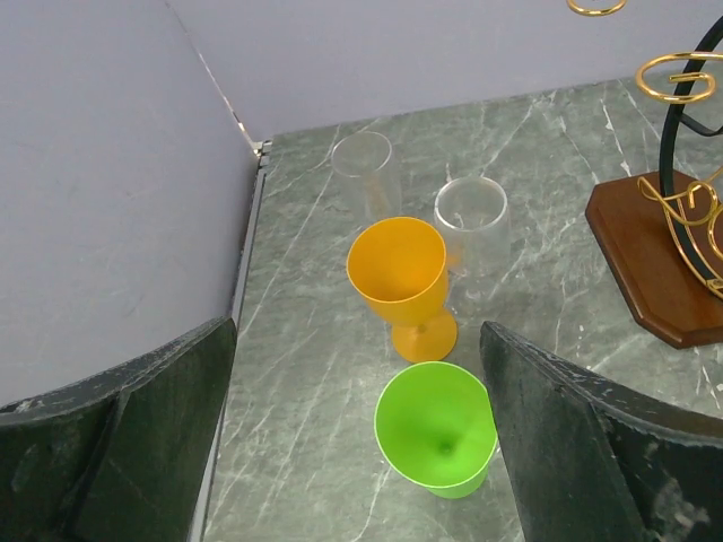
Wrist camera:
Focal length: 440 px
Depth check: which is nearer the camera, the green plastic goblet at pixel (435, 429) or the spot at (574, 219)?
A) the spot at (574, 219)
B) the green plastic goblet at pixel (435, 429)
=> B
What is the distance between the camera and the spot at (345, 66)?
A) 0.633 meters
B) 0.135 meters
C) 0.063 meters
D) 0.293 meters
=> A
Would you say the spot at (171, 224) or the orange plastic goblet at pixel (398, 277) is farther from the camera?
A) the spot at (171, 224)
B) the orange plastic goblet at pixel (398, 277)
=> A
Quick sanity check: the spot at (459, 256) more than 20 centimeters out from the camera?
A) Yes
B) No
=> A
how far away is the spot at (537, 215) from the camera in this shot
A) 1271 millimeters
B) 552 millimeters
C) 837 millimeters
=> B
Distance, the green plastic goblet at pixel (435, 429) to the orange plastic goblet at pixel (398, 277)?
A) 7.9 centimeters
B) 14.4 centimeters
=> B
